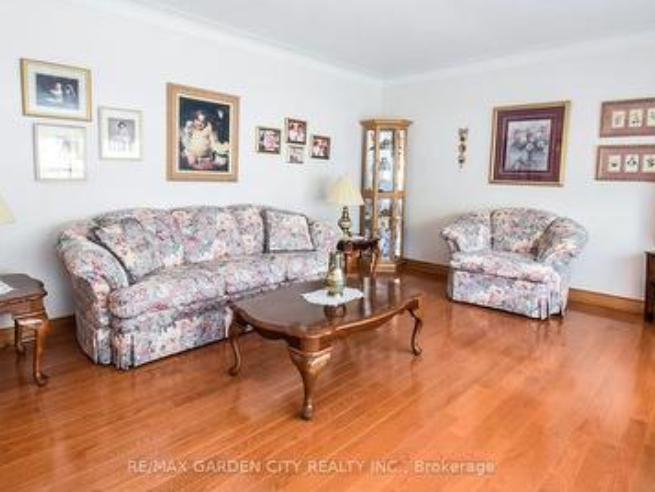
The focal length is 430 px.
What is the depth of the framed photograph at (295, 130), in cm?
495.1
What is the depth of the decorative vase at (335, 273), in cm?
275.8
